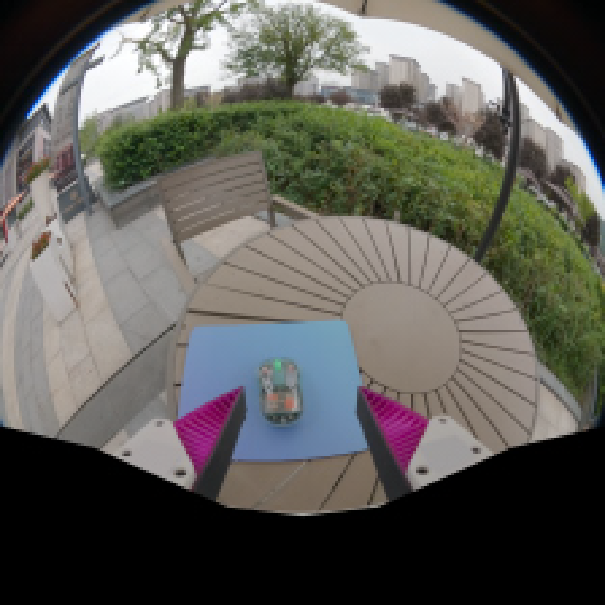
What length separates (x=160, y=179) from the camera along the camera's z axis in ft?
2.278

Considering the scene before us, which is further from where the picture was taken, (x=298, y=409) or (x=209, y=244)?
(x=209, y=244)

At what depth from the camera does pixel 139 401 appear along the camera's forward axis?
2.968 feet

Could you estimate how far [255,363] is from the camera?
1.103ft

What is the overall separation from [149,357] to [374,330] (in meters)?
1.220

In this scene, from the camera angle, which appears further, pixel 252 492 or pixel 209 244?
pixel 209 244

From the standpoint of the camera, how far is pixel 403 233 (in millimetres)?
627

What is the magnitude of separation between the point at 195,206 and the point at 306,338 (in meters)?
0.761

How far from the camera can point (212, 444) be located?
3.57 inches

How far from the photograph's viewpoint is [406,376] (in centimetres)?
33.3

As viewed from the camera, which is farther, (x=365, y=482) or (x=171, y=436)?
(x=365, y=482)

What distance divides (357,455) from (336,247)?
44.4cm

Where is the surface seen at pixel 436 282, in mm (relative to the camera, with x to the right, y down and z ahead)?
(311, -45, 488)

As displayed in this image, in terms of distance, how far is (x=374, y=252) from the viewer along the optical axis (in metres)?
0.548

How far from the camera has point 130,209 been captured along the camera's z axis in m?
2.059

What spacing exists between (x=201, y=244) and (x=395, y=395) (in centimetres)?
188.4

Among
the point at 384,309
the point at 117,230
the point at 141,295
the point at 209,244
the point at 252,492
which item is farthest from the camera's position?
the point at 117,230

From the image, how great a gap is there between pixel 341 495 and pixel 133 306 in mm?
1633

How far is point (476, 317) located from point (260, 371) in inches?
18.24

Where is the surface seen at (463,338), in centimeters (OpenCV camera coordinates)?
(31.5, 7.3, 38.2)

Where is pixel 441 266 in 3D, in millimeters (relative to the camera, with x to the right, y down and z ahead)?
(362, -93, 536)

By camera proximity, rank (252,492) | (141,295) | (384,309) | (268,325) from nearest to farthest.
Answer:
(252,492)
(268,325)
(384,309)
(141,295)

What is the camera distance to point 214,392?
0.299 meters
